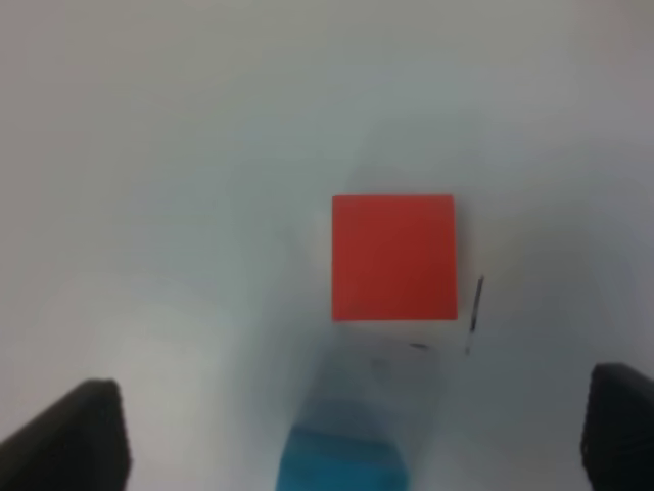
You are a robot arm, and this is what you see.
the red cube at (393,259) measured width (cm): 4
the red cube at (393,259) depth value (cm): 19
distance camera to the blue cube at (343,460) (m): 0.19
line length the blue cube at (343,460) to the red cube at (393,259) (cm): 6
